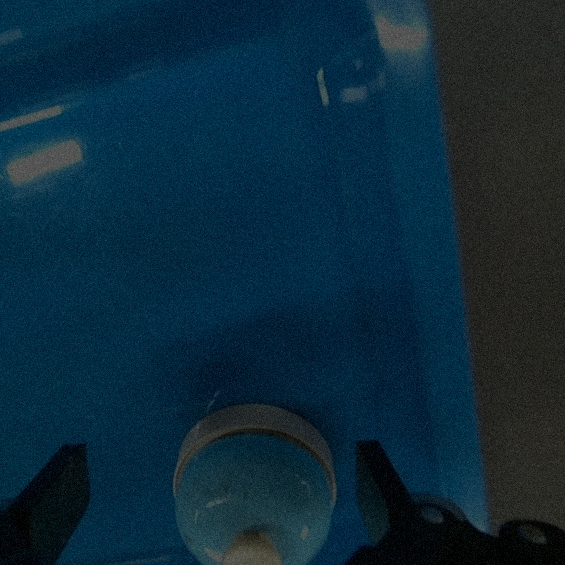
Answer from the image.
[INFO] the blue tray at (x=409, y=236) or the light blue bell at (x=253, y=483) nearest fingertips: The light blue bell.
